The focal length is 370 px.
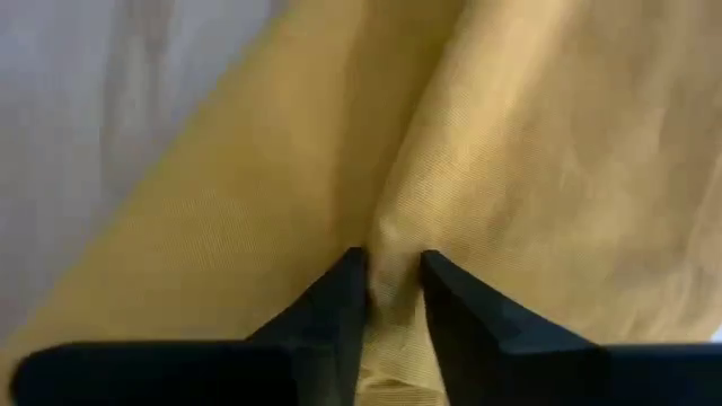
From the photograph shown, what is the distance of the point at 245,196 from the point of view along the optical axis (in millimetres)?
105

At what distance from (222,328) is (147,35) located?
87 mm

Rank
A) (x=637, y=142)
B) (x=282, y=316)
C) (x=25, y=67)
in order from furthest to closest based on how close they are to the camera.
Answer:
1. (x=637, y=142)
2. (x=25, y=67)
3. (x=282, y=316)

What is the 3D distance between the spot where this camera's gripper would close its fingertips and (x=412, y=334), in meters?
0.022

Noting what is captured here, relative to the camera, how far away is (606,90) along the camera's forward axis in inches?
4.89

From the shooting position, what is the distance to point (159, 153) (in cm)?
10.4

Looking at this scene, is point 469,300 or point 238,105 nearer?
point 469,300

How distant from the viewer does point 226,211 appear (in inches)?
4.10

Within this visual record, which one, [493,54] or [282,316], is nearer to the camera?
[282,316]

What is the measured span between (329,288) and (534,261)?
2.94 inches

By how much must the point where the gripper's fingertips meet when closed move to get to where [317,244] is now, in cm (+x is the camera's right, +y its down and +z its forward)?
(-2.3, -0.7, -0.2)

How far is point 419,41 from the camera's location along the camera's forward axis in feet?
0.382

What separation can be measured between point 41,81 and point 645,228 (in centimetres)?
19.4

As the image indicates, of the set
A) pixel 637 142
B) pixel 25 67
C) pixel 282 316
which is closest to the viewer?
pixel 282 316

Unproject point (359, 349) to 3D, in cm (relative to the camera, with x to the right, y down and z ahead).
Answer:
(0.0, 3.5, 8.7)

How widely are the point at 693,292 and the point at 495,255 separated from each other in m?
0.074

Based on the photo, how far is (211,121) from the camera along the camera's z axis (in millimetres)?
105

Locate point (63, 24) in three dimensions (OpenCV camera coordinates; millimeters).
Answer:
(-83, -50, 102)

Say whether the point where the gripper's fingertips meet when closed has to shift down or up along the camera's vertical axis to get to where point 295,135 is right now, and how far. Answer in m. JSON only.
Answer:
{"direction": "up", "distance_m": 0.038}

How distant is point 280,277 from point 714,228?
0.148m

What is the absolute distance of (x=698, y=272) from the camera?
0.126 metres

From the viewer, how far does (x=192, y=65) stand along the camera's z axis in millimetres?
105

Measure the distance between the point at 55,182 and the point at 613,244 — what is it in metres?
0.173

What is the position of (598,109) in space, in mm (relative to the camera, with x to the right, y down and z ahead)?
(81, -32, 124)

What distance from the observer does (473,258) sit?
11.5 centimetres

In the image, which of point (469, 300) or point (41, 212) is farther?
point (41, 212)

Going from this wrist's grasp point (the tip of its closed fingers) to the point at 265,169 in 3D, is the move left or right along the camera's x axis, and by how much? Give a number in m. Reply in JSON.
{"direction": "left", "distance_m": 0.038}
